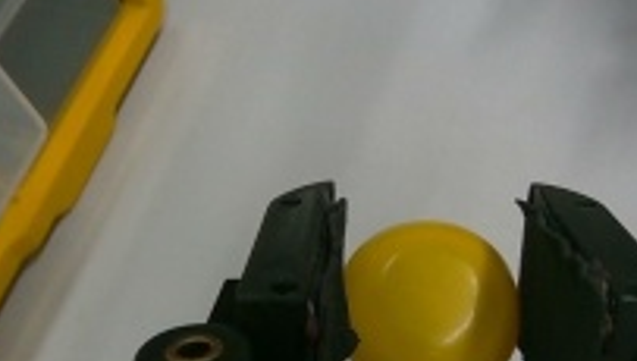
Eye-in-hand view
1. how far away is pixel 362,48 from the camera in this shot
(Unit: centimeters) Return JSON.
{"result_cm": 36.4}
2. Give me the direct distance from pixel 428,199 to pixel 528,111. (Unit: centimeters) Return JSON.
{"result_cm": 6.9}
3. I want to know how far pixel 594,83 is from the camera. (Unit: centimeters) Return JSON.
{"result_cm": 33.2}
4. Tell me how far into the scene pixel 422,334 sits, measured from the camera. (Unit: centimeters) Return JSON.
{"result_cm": 8.6}
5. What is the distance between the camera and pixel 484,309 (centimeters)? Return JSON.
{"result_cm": 8.8}
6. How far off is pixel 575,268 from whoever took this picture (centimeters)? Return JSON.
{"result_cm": 7.7}
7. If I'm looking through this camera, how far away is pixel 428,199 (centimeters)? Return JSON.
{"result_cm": 31.6}
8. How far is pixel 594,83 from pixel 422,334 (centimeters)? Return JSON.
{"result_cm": 28.4}
